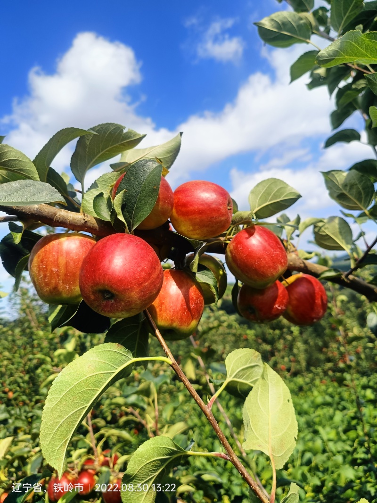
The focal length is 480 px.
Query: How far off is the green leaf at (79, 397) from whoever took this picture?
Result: 0.350 metres
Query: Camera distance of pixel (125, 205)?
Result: 0.388 metres
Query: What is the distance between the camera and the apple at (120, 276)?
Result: 0.363 metres
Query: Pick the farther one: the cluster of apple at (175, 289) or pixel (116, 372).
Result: the cluster of apple at (175, 289)
